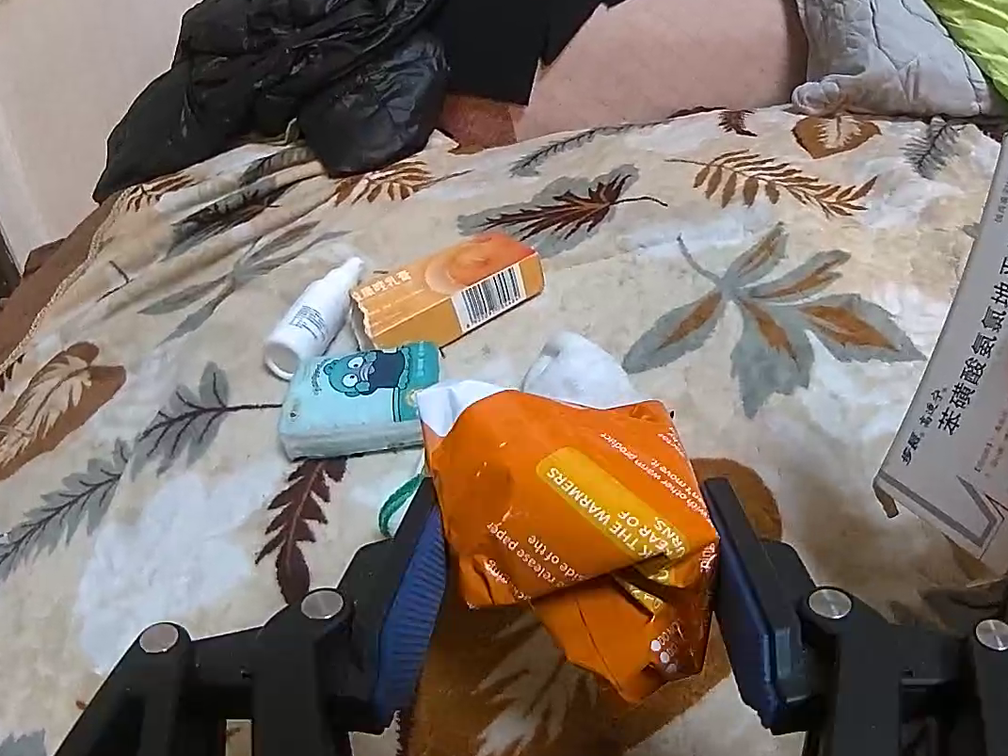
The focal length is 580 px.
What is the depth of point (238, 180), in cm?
52.2
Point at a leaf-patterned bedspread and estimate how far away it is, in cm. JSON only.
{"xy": [768, 299], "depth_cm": 30.0}
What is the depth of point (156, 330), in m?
0.34
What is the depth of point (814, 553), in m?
0.17
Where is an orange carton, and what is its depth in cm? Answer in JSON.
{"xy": [447, 292], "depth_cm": 29.4}
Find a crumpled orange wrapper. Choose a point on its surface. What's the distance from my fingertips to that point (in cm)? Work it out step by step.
Where the fingertips would meet: at (575, 494), depth: about 13.1 cm
Crumpled orange wrapper: at (580, 516), depth: about 9.6 cm
Ahead = object depth - fingertip depth = 9.6 - 13.1 = -3.5 cm
Right of the fingertips: about 0.1 cm
Down from the fingertips: about -0.5 cm
Distance = sqrt(ahead^2 + right^2 + down^2) = sqrt((-3.5)^2 + 0.1^2 + (-0.5)^2) = 3.5 cm
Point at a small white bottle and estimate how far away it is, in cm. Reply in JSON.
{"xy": [312, 317], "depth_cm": 28.4}
